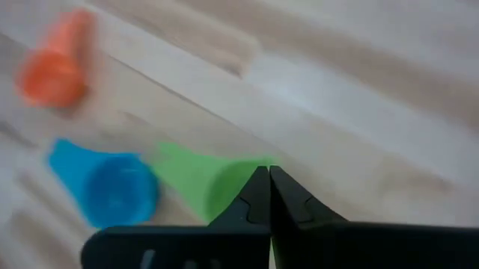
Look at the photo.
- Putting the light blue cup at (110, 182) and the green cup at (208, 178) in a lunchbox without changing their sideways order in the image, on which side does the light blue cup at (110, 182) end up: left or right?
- left
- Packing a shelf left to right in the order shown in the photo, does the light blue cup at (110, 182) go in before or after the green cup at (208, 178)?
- before
